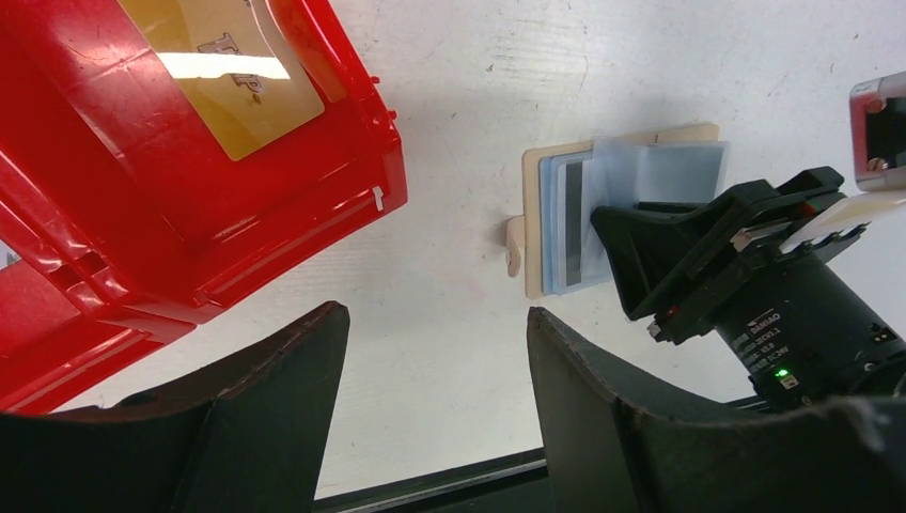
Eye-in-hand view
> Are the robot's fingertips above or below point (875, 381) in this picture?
Above
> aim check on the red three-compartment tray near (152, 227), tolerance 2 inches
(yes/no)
No
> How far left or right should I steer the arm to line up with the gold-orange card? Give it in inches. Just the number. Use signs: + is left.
4.1
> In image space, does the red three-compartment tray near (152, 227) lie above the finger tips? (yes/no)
Yes
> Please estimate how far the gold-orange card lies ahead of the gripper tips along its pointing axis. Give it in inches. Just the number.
5.1
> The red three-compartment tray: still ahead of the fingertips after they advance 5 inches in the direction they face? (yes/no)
No
